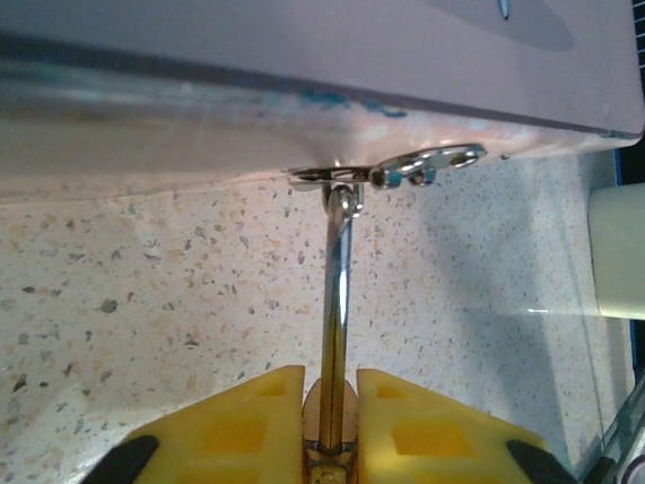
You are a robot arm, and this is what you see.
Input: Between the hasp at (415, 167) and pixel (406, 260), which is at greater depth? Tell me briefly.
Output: Of the two, the hasp at (415, 167) and pixel (406, 260), the farther is pixel (406, 260).
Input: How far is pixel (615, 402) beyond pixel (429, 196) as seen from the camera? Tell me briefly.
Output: The additional distance from the camera to pixel (615, 402), beyond pixel (429, 196), is 0.216 metres.
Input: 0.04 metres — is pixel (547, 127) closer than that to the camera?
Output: Nope
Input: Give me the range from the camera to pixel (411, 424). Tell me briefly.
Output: Measured from the camera, pixel (411, 424) is 0.071 metres away.
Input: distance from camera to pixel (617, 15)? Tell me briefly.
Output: From the viewpoint of this photo, pixel (617, 15) is 0.121 metres away.
